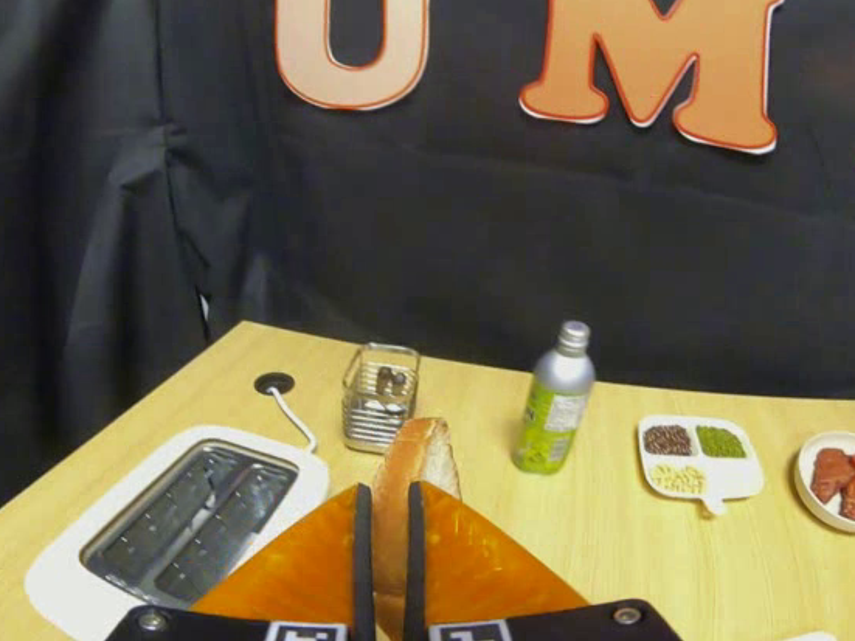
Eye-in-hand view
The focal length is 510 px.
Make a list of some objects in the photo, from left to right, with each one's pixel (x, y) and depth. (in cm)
- metal wire basket: [380, 382], 51.9 cm
- green spray bottle: [564, 379], 44.0 cm
- white divided plate: [726, 478], 43.6 cm

